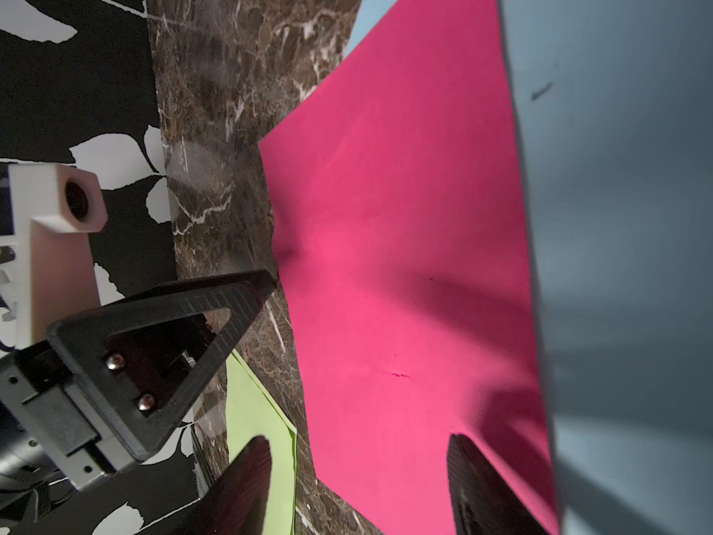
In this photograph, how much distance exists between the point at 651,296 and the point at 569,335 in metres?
0.018

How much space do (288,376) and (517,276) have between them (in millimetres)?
173

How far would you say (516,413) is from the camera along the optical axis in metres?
0.090

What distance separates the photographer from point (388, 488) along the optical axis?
14.1 centimetres

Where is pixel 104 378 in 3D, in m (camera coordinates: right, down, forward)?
(-0.100, 0.041, 0.118)

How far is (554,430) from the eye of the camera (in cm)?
8.2

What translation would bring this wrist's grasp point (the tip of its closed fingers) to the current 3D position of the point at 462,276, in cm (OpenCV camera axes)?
(3.4, -5.0, 0.4)

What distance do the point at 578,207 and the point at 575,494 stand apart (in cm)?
7.1

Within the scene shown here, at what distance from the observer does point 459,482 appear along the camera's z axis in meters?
0.081

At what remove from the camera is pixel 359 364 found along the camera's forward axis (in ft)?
0.478

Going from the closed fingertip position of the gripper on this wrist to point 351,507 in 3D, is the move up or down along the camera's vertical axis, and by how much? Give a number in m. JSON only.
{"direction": "down", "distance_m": 0.075}

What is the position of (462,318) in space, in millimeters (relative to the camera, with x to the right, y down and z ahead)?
(35, 16, 100)

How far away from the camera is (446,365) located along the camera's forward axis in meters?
0.107

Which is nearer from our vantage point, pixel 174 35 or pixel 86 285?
pixel 86 285

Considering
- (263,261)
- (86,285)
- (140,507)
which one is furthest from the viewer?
(140,507)

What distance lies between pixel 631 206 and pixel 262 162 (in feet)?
0.609

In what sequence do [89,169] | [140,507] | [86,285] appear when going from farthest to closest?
[140,507], [89,169], [86,285]

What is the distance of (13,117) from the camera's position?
378 millimetres

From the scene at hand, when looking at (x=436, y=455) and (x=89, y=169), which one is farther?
(x=89, y=169)

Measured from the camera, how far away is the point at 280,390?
22.5 cm

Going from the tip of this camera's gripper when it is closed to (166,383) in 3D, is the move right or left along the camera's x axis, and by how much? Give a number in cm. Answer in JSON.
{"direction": "left", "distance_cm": 8.8}

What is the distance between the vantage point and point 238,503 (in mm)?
69

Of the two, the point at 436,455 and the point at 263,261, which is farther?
the point at 263,261

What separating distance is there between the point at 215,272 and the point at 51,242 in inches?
7.09

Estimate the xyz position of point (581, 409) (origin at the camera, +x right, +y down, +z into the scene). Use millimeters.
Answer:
(58, 34, 77)

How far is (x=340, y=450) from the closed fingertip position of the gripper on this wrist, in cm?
8.8

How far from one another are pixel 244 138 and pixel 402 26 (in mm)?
149
